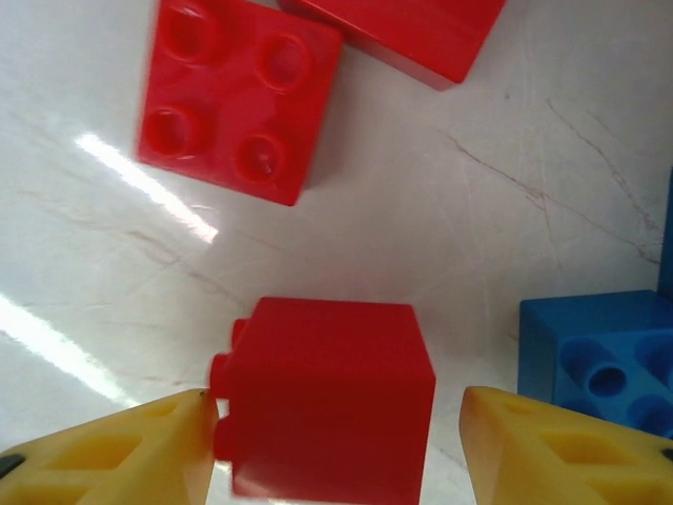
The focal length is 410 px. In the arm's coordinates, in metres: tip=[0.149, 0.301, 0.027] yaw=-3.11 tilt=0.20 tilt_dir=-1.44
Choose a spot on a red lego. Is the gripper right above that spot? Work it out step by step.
Red lego: at (326, 383)
Going straight down, the gripper lands at: (338, 409)
Offset right in the image: about -0.002 m
Offset up in the image: about 0.016 m
Image right, in the arm's axes = (cos(yaw), sin(yaw)) = (cos(-3.11), sin(-3.11)) = (-1.000, -0.032)
Image up, in the arm's axes = (-sin(yaw), cos(yaw)) = (0.032, -1.000)
Move = offset right * image right + offset up * image up = -0.002 * (-1.000, -0.032) + 0.016 * (0.032, -1.000) = (0.003, -0.016) m
New position = tip + move = (0.149, 0.301) + (0.003, -0.016) = (0.152, 0.285) m
Distance to move = sqrt(0.003^2 + (-0.016)^2) = 0.016 m
Lined up (within 0.02 m)? 0.016 < 0.02, so yes
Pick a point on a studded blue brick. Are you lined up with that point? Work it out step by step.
Studded blue brick: at (594, 352)
Going straight down, the gripper lands at: (338, 409)
Offset right in the image: about 0.052 m
Offset up in the image: about 0.016 m
Image right, in the arm's axes = (cos(yaw), sin(yaw)) = (cos(-3.11), sin(-3.11)) = (-1.000, -0.032)
Image up, in the arm's axes = (-sin(yaw), cos(yaw)) = (0.032, -1.000)
Move = offset right * image right + offset up * image up = 0.052 * (-1.000, -0.032) + 0.016 * (0.032, -1.000) = (-0.051, -0.018) m
New position = tip + move = (0.149, 0.301) + (-0.051, -0.018) = (0.098, 0.283) m
Distance to move = sqrt((-0.051)^2 + (-0.018)^2) = 0.054 m
Lined up (within 0.02 m)? 0.054 >= 0.02, so no
